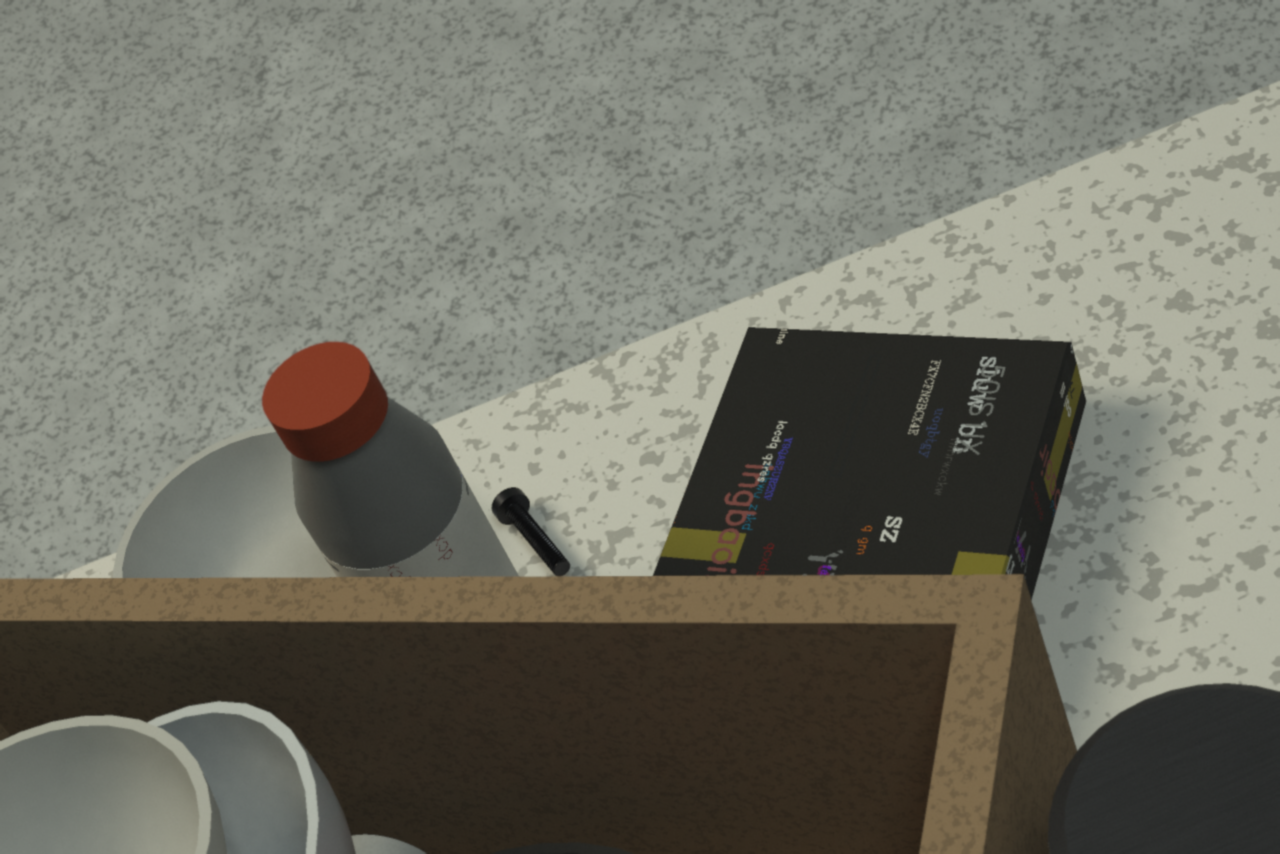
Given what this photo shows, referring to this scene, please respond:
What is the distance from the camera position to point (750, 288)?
75.33 inches

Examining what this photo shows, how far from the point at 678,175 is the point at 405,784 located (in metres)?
1.42

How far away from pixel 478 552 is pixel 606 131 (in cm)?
144.3

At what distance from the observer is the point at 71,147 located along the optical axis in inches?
90.74

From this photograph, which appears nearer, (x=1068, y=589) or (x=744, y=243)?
(x=1068, y=589)

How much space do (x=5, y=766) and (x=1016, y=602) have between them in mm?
254

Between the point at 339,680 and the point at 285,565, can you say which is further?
the point at 285,565

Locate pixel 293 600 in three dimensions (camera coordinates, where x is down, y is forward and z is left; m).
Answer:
(0.042, 0.594, 0.084)

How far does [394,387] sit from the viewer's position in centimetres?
196.1

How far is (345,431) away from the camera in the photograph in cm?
62.9

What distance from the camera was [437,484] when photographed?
2.138 feet

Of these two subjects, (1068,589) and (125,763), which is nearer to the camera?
(125,763)

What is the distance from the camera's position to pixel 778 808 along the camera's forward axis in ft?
2.00

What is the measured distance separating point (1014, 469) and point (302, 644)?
0.669 ft

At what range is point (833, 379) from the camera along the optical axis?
0.71 metres

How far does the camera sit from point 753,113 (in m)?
2.05

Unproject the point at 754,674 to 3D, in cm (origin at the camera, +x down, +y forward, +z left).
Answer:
(5.7, 56.4, -2.6)

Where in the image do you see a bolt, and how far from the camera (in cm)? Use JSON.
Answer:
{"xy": [518, 515], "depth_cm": 74.5}
